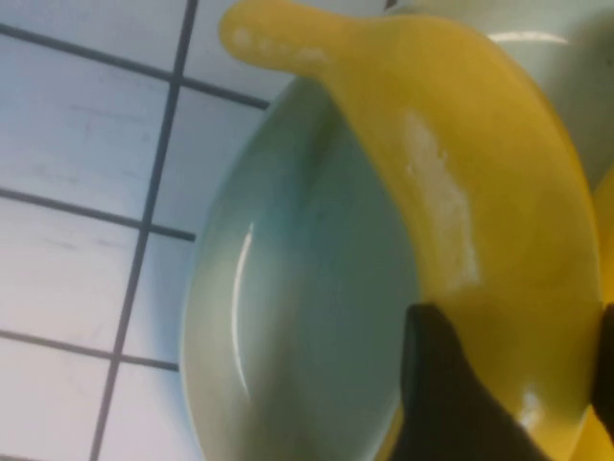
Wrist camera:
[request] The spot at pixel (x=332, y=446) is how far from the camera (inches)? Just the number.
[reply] 7.0
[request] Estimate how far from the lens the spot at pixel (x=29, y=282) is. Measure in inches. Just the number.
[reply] 6.0
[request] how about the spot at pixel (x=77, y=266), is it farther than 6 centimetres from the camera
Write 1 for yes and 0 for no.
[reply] 1
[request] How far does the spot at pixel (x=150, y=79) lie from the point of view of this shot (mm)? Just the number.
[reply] 143
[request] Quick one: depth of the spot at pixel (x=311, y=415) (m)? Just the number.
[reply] 0.174
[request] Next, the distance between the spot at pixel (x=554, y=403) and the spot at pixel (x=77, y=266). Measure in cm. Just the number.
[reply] 11.8
